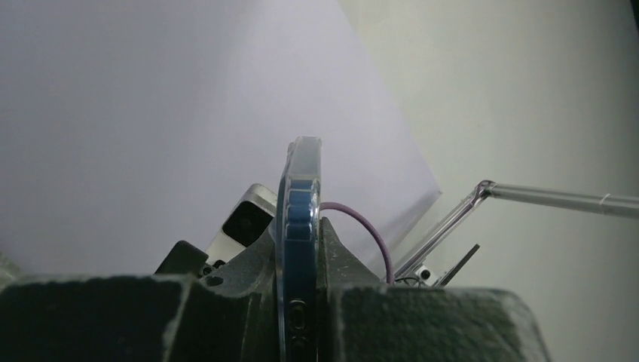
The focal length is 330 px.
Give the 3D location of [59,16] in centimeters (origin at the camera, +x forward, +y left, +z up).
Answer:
(60.5, 48.8, 31.3)

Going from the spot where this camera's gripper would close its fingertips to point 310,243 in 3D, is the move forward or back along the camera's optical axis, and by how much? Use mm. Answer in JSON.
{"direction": "back", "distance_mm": 64}

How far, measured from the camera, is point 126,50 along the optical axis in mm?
644

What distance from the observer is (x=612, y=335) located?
5.011 feet

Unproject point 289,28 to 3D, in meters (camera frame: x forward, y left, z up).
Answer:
(0.755, 0.067, 0.360)

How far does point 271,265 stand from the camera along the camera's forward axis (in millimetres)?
88

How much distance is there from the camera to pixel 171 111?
68.0 cm

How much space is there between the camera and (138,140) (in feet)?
2.17

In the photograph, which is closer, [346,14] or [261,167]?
[261,167]

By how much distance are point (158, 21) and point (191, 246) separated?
2.074 feet

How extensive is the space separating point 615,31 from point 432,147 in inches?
41.11

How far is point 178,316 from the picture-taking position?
37mm

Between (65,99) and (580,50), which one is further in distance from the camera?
(580,50)

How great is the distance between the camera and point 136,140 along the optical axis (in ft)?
2.17

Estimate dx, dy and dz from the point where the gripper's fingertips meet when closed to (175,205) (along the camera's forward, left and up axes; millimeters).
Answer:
(546, 302, -31)

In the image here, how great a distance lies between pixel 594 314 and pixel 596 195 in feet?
3.88

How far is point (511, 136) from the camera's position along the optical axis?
1.15 meters

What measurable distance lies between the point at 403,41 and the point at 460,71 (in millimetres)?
234

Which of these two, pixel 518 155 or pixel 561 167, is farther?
pixel 561 167

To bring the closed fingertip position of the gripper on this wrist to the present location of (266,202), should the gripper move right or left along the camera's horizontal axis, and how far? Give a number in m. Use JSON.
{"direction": "left", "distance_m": 0.030}

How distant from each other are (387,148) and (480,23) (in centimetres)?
56.9

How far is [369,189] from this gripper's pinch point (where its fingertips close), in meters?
0.74

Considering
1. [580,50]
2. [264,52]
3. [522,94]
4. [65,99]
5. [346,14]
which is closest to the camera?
[65,99]

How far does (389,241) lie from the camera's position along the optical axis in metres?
0.94

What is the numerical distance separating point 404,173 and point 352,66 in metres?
0.33

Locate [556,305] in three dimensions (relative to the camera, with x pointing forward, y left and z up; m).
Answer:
(1.355, -1.003, -0.514)

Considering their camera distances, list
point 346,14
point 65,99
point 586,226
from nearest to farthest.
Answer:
point 65,99 → point 346,14 → point 586,226
